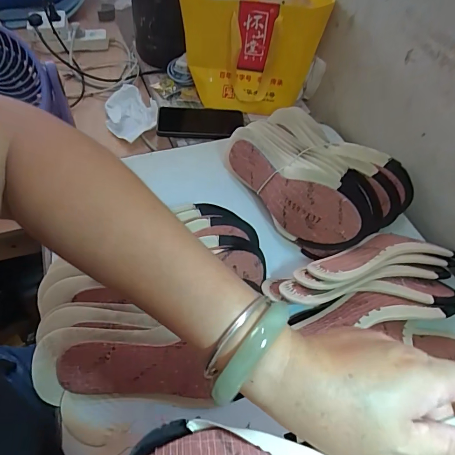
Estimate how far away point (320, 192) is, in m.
0.49
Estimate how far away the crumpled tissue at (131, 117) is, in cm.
73.9
